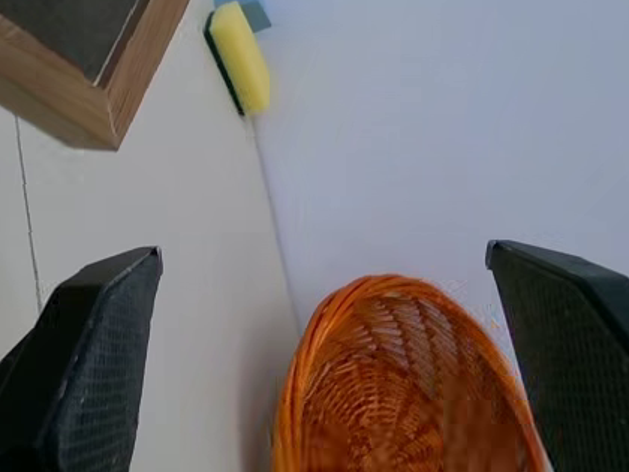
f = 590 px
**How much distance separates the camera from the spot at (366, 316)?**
Approx. 49.4 cm.

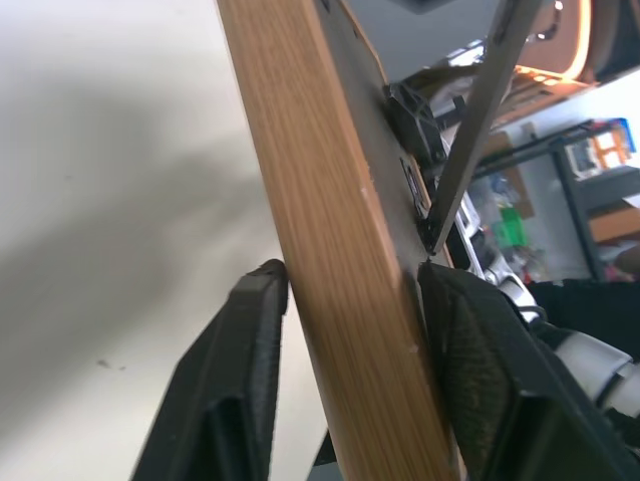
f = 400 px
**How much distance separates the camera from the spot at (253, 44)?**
Approx. 10.3 cm.

